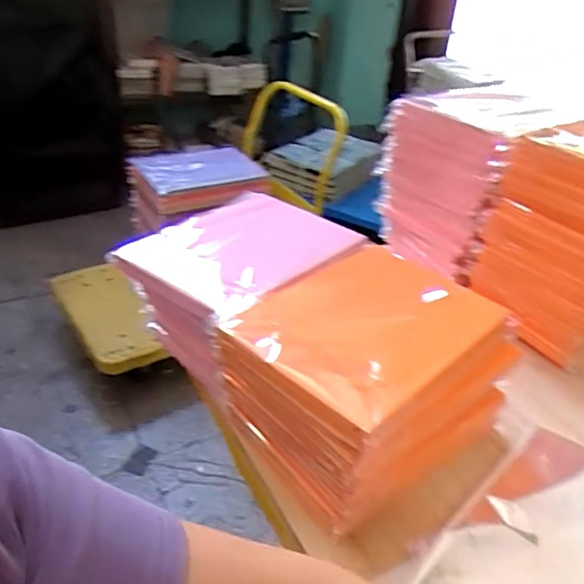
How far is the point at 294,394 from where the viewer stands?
0.569m

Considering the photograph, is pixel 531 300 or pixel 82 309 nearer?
pixel 531 300

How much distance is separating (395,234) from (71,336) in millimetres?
1295

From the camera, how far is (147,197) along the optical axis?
1861mm

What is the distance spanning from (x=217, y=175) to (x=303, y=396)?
146.2cm

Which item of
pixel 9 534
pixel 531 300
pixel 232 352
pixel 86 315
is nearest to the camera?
pixel 9 534

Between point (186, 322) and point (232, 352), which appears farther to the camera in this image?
point (186, 322)

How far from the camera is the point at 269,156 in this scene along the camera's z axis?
8.365 ft

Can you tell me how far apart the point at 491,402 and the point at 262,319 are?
0.335 m

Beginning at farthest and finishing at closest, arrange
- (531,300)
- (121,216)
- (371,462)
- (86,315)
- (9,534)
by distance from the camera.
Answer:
(121,216), (86,315), (531,300), (371,462), (9,534)

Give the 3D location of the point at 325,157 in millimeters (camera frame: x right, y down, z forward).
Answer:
(150, -599, 2552)

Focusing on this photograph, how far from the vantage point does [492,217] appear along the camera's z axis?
0.890 meters

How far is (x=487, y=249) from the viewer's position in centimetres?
92.0

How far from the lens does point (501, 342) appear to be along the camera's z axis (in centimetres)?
65.8

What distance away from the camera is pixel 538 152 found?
2.588 feet

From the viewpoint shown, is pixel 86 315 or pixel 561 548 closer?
pixel 561 548

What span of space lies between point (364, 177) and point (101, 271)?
4.120ft

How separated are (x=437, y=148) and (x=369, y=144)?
163.3 cm

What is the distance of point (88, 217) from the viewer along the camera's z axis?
239.2 cm

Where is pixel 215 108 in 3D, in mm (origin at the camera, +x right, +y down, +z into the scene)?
(-352, -844, 2633)

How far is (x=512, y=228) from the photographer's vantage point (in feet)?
2.844

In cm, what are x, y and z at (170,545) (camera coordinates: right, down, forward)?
(-5.6, 11.7, 26.5)

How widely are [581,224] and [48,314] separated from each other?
1.754m
